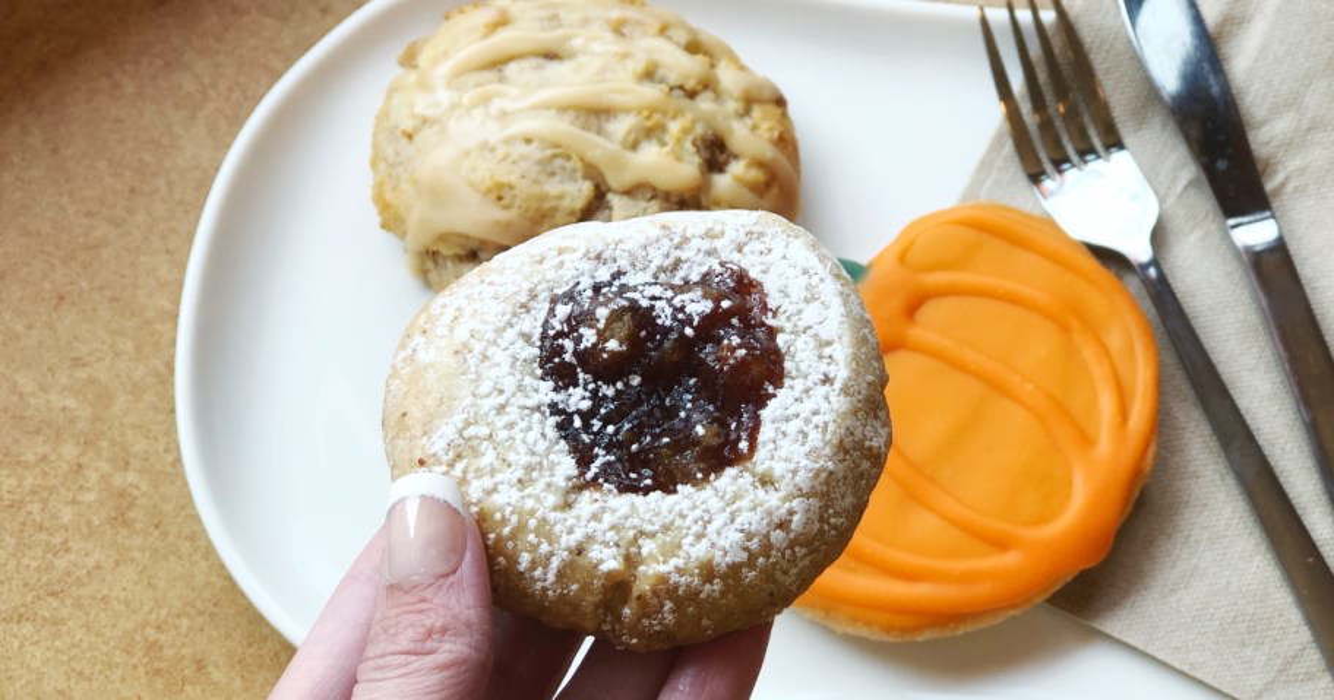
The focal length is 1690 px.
the surface at (859, 162) depth estimate	37.1 cm.
the pumpkin shaped sugar cookie at (993, 424) distance from viewpoint	33.5 cm.
lens-to-surface at (938, 342) distance	34.0 cm.
viewer distance to the surface at (821, 158)	37.2 cm.
camera-to-surface at (1042, 531) distance	32.3 cm.
the surface at (821, 158) to the pumpkin shaped sugar cookie at (993, 424) straight line	7.5 cm.
d(the surface at (1042, 531), the surface at (938, 342))	4.3 cm.
